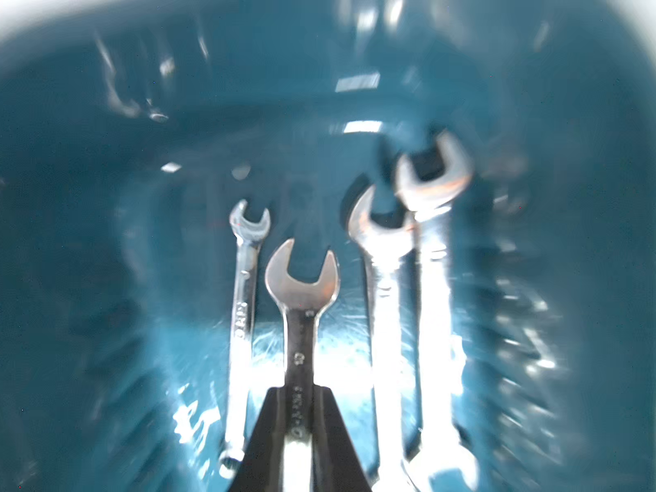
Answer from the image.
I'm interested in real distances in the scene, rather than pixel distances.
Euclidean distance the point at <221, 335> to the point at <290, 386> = 0.049 m
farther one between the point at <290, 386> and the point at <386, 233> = The point at <386, 233>
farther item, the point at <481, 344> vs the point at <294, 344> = The point at <481, 344>
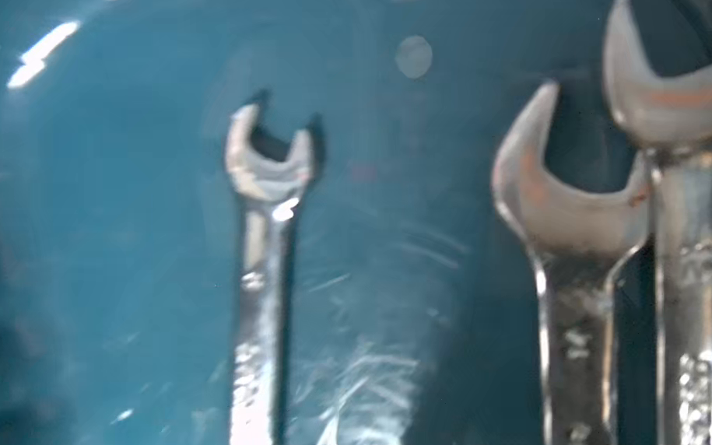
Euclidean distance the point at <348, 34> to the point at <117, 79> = 0.041 m
